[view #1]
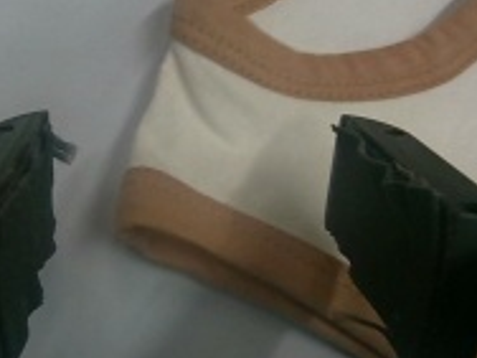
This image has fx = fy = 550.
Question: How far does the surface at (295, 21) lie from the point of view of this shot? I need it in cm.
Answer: 13.4 cm.

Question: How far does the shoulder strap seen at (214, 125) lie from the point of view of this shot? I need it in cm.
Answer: 11.9 cm.

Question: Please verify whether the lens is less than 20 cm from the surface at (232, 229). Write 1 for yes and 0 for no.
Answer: 1

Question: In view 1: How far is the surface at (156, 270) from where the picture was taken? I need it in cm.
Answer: 10.6 cm.

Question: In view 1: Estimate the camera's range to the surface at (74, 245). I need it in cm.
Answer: 10.4 cm.

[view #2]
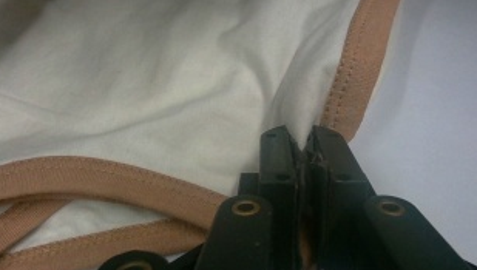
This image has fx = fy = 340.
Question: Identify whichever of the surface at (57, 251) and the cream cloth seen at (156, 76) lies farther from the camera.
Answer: The cream cloth seen at (156, 76).

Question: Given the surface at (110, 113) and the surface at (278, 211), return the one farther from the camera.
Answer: The surface at (110, 113).

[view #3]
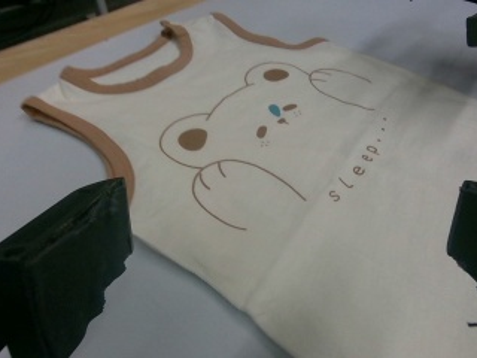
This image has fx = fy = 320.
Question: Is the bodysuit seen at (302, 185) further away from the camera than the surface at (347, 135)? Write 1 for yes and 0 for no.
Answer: 0

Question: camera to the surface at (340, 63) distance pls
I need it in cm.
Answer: 31.3 cm.

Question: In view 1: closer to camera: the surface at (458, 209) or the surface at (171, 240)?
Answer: The surface at (458, 209).

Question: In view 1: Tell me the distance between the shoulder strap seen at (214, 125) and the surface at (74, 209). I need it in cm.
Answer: 3.5 cm.

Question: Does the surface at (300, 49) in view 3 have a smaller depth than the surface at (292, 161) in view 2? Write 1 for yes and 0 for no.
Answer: 0

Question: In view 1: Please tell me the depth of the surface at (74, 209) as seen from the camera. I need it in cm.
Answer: 10.6 cm.

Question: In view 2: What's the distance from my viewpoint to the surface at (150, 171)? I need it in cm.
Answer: 9.9 cm.

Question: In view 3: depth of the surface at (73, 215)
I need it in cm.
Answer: 7.0 cm.

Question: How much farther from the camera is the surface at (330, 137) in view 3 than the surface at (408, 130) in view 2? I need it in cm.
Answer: 13.0 cm.

